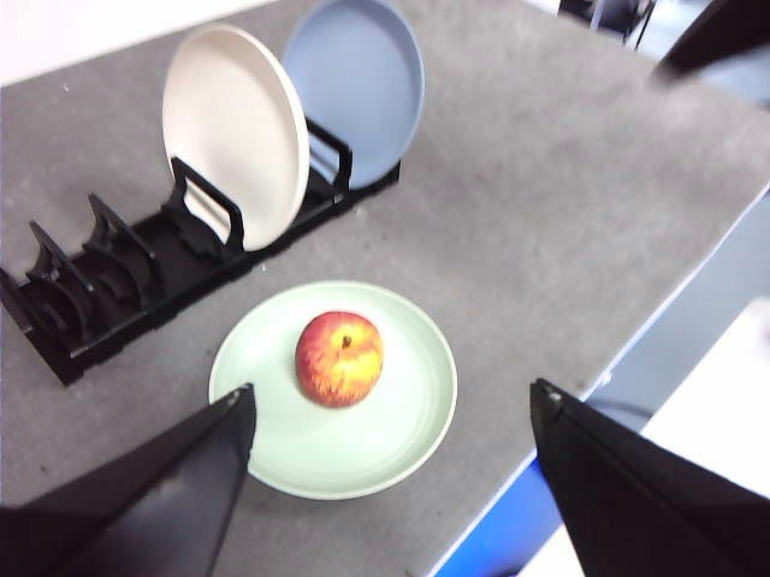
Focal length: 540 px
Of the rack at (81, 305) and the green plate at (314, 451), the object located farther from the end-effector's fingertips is the rack.
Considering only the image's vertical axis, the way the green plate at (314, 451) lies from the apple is down.
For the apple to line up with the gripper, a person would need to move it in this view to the right.
